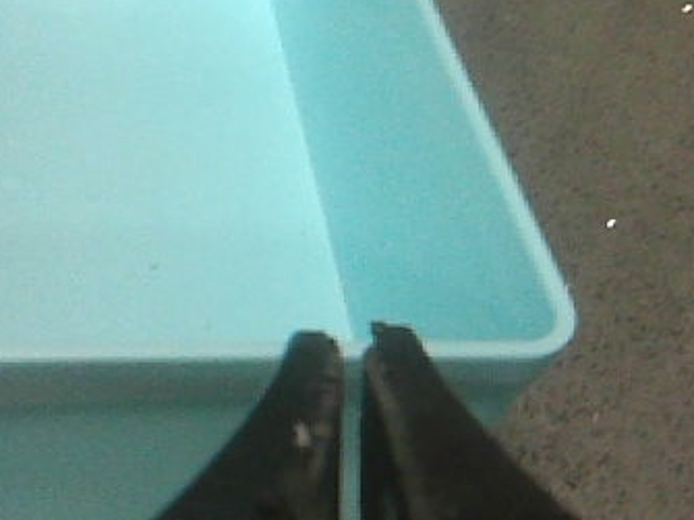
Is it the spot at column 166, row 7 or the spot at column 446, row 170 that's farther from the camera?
The spot at column 166, row 7 is more distant.
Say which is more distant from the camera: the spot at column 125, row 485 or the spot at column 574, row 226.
The spot at column 574, row 226, by depth.
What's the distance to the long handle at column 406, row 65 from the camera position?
There isn't a long handle in this view.
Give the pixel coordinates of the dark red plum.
No dark red plum in view, so I can't say.
